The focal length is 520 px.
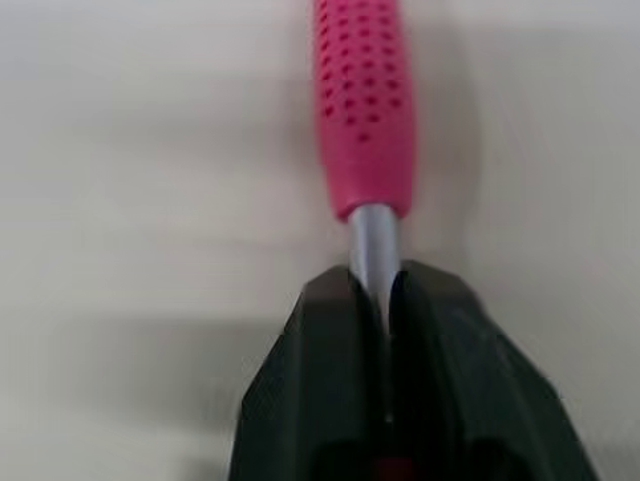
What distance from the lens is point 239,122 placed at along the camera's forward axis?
0.374ft

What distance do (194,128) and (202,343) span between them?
0.157 feet

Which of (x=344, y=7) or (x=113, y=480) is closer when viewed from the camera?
(x=113, y=480)

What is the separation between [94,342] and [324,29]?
0.259 ft

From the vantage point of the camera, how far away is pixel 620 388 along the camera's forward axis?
0.286 feet

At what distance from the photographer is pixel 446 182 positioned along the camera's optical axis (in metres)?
0.104

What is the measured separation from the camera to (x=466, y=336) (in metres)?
0.068

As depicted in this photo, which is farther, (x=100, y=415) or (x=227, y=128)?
(x=227, y=128)

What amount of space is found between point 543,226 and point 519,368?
0.043m

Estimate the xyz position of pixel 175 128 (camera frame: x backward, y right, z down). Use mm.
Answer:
(-115, -32, -25)

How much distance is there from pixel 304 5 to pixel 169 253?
0.228 ft

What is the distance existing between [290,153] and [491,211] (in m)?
0.043

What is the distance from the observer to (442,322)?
70 millimetres

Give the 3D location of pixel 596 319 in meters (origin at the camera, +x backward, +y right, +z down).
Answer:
(-0.092, 0.049, 0.014)

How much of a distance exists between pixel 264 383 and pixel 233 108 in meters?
0.068

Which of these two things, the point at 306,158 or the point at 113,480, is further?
the point at 306,158

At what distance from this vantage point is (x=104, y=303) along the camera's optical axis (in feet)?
0.330

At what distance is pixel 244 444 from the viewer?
0.202 ft

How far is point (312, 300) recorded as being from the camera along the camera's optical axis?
8.2 cm

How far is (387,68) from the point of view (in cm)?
10.6

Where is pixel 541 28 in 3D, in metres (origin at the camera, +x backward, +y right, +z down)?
(-0.121, 0.053, -0.050)
